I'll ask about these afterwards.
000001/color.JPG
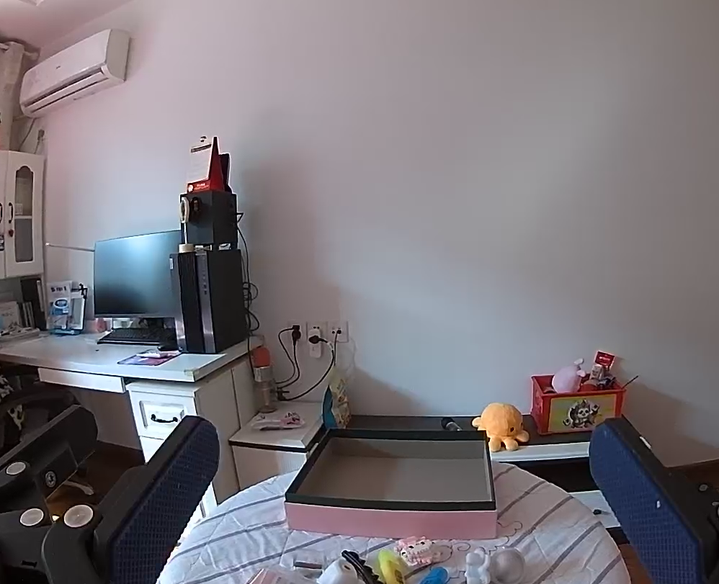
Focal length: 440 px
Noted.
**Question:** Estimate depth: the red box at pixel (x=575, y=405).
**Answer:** 1.38 m

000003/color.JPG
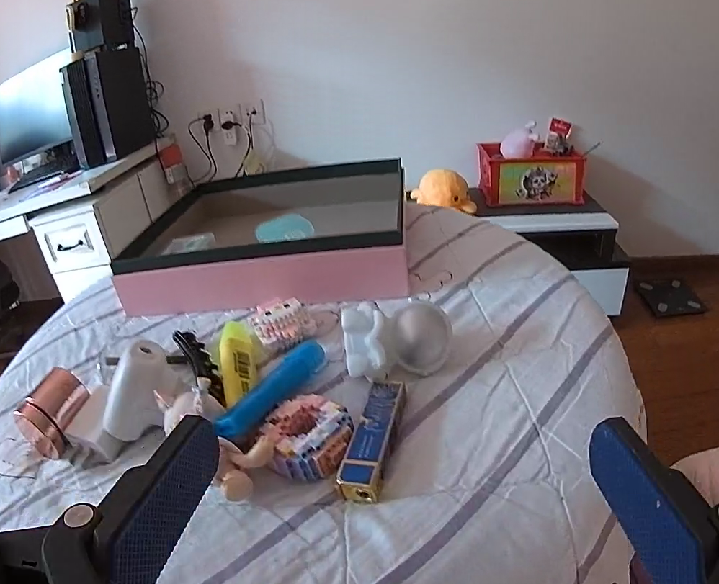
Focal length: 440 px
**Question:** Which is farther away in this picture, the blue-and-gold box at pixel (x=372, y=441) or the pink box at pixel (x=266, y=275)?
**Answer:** The pink box

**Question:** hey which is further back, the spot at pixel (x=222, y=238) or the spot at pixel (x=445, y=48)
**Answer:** The spot at pixel (x=445, y=48)

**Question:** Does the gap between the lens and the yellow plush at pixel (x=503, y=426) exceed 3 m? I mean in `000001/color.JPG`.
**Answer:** No

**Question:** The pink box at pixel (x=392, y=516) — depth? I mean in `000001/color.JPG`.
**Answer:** 0.51 m

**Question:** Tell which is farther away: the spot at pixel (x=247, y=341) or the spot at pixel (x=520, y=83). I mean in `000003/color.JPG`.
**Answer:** The spot at pixel (x=520, y=83)

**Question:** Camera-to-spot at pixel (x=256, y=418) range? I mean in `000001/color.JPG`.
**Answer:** 1.62 m

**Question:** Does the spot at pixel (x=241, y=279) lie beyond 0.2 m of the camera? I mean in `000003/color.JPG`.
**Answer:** Yes

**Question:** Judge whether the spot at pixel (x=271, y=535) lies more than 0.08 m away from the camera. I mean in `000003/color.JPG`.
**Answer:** Yes

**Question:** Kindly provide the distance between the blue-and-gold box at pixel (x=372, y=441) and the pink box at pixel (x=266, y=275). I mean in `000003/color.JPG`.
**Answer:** 0.19 m

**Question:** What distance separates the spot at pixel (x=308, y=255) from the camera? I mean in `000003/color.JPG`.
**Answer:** 0.35 m

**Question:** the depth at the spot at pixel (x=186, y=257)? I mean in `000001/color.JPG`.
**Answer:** 1.48 m

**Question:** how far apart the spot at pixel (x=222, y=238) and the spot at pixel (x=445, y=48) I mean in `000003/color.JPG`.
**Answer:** 1.13 m

